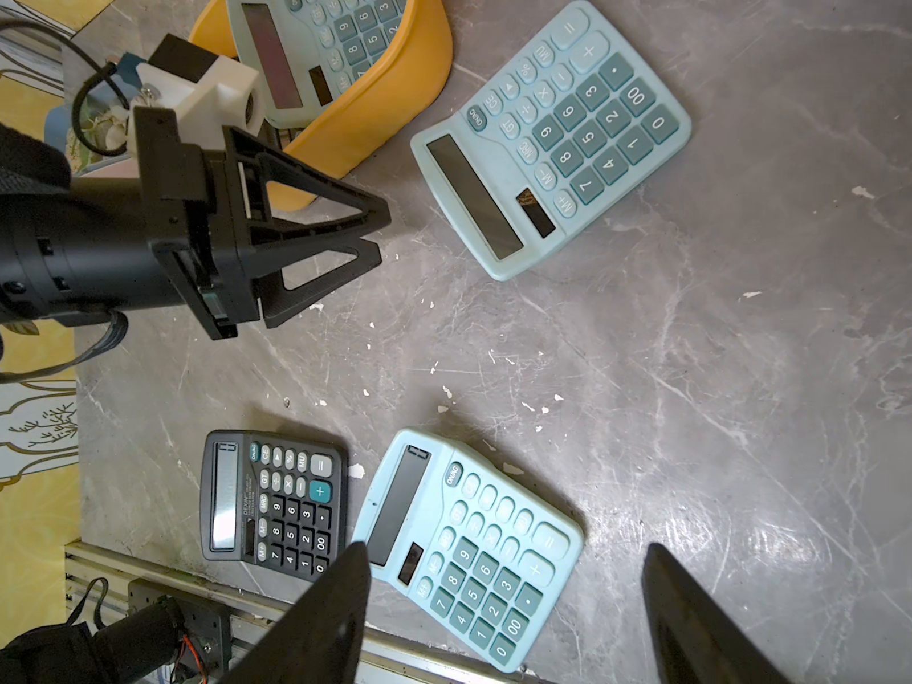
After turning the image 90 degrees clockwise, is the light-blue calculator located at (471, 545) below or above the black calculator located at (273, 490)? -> below
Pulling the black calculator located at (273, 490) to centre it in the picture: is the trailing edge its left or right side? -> left
